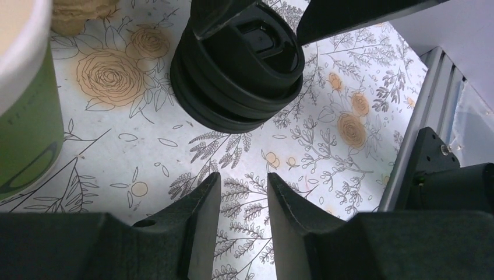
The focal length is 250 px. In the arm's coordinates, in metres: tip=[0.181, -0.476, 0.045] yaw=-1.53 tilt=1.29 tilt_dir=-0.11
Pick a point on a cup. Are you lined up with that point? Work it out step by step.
Cup: pixel (31, 122)
Going straight down, the gripper lands at: (223, 184)
Gap right in the picture ≈ -0.093 m
Gap up in the picture ≈ -0.004 m
Picture right, in the arm's axes = (cos(yaw), sin(yaw)) = (cos(-1.53), sin(-1.53)) = (0.041, -0.999)
Picture up, in the arm's axes = (-sin(yaw), cos(yaw)) = (0.999, 0.041)
Move = gap right * picture right + gap up * picture up = -0.093 * (0.041, -0.999) + (-0.004) * (0.999, 0.041) = (-0.008, 0.093) m
Target = tip + move = (0.181, -0.476) + (-0.008, 0.093) = (0.173, -0.383) m
Length of the move = sqrt((-0.008)^2 + 0.093^2) = 0.093 m
Lined up (within 0.02 m)? 0.093 >= 0.02, so no
